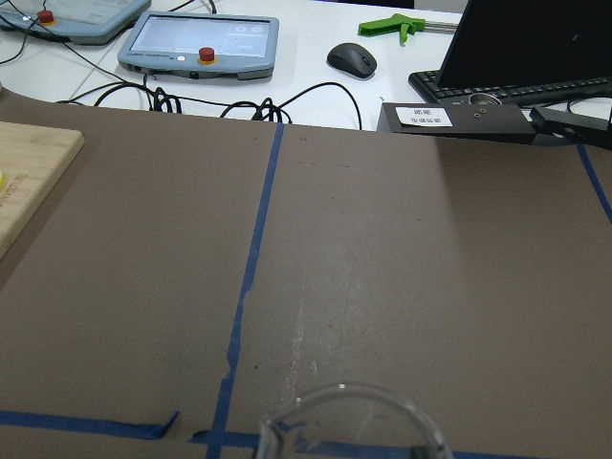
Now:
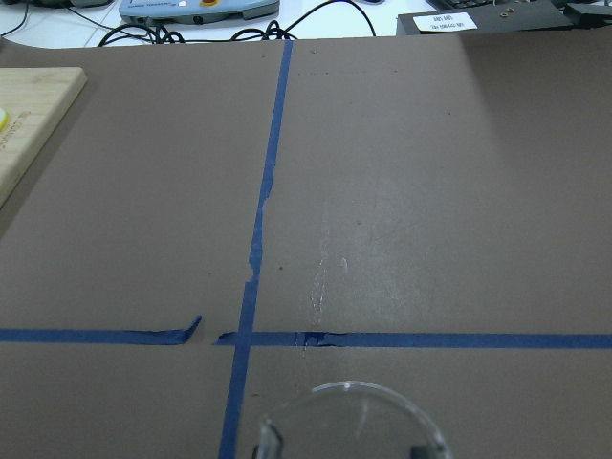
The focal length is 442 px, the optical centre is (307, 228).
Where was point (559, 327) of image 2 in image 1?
[496, 447]
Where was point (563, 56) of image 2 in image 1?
[524, 172]
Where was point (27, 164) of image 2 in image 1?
[19, 231]
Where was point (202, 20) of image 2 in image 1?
[198, 75]
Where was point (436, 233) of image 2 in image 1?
[398, 343]
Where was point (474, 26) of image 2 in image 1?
[450, 124]
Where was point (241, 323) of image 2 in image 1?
[215, 422]
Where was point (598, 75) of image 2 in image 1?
[552, 194]
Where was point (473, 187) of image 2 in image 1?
[434, 299]
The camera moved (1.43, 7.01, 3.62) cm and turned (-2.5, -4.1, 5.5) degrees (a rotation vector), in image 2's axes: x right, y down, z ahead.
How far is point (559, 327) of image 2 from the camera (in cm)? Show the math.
Same point in image 1: (496, 447)
Lens distortion: small
With the camera's turn undone = (496, 447) rotated by (2.5, 4.1, -5.5) degrees = (550, 410)
Disparity in y = 410 - 327 = 83 px
Pixels from centre = 410 - 228 = 182 px
Depth = (focal length * move down - pixels from centre * move ahead) / disparity = (442 * 7.01 - 182 * 3.62) / 83 = (3098.42 - 658.84) / 83 = 2439.58 / 83 = 29.4 cm
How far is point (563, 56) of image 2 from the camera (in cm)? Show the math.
Same point in image 1: (524, 172)
Lens distortion: small
With the camera's turn undone = (524, 172) rotated by (2.5, 4.1, -5.5) degrees = (559, 127)
Disparity in y = 127 - 56 = 71 px
Pixels from centre = 127 - 228 = -101 px
Depth = (focal length * move down - pixels from centre * move ahead) / disparity = (442 * 7.01 - (-101) * 3.62) / 71 = (3098.42 - (-365.62)) / 71 = 3464.04 / 71 = 48.8 cm
